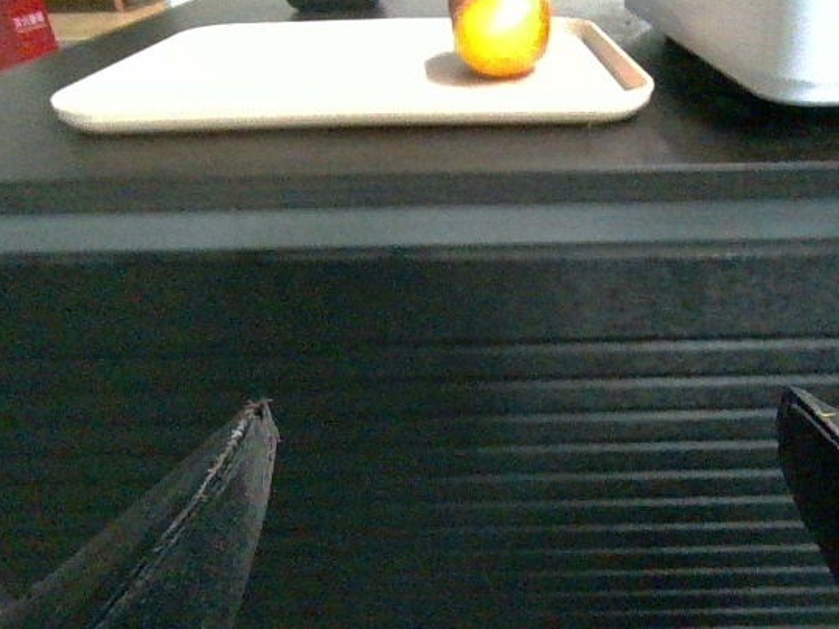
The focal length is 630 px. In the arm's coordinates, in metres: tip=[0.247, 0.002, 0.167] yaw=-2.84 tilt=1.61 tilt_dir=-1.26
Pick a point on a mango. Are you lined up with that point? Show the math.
Mango: pixel (501, 22)
Going straight down, the gripper lands at: (515, 541)
Gap right in the picture ≈ 0.011 m, after correcting for the viewing angle (in raw pixels, the point is left of the landing spot)
Gap up in the picture ≈ 0.292 m
Picture right, in the arm's axes = (cos(yaw), sin(yaw)) = (cos(-2.84), sin(-2.84)) = (-0.955, -0.297)
Picture up, in the arm's axes = (-sin(yaw), cos(yaw)) = (0.297, -0.955)
Move = gap right × picture right + gap up × picture up = 0.011 × (-0.955, -0.297) + 0.292 × (0.297, -0.955) = (0.076, -0.282) m
New position = tip + move = (0.247, 0.002) + (0.076, -0.282) = (0.323, -0.280) m
Distance to move = √(0.076² + (-0.282)²) = 0.292 m
Lined up (within 0.02 m)? 0.292 ≥ 0.02, so no
